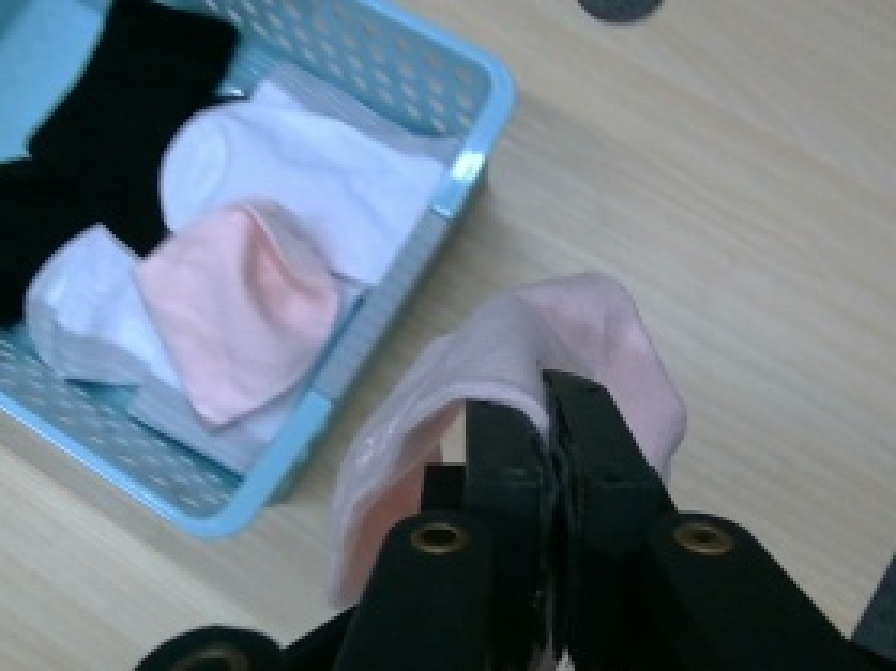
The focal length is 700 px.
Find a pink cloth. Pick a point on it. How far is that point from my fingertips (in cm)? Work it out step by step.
Where the fingertips would meet: pixel (525, 438), depth ≈ 11.2 cm
Pink cloth: pixel (232, 280), depth ≈ 29.3 cm
Ahead = object depth - fingertip depth = 29.3 - 11.2 = 18.1 cm
Right of the fingertips ≈ -10.9 cm
Down from the fingertips ≈ -5.3 cm
Straight-line distance = sqrt(ahead^2 + right^2 + down^2) = sqrt(18.1^2 + (-10.9)^2 + (-5.3)^2) = 21.8 cm
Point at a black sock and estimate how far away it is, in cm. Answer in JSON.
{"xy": [11, 216], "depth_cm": 34.6}
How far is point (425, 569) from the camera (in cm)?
6.8
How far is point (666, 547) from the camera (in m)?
0.072
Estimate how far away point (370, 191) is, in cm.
32.2
